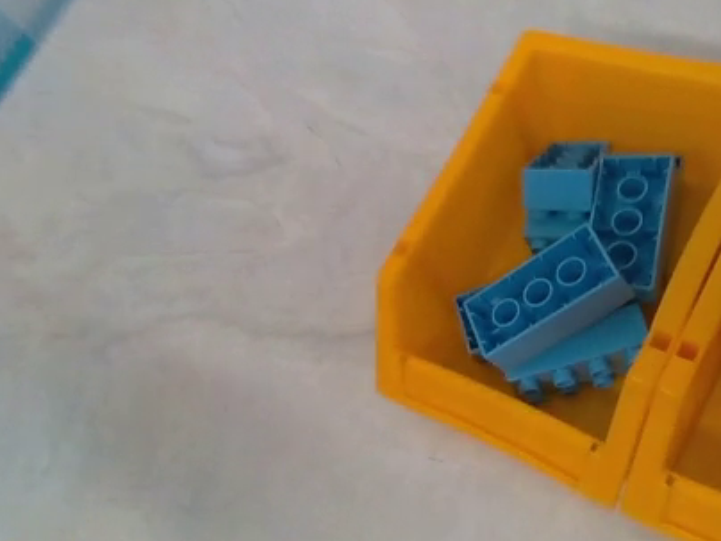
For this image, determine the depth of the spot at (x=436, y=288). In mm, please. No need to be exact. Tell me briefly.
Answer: Close to 329 millimeters.
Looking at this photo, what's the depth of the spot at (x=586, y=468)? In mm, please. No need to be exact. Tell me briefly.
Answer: Roughly 273 millimeters.
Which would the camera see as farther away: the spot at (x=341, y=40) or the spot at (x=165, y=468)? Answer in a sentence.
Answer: The farther one is the spot at (x=341, y=40).
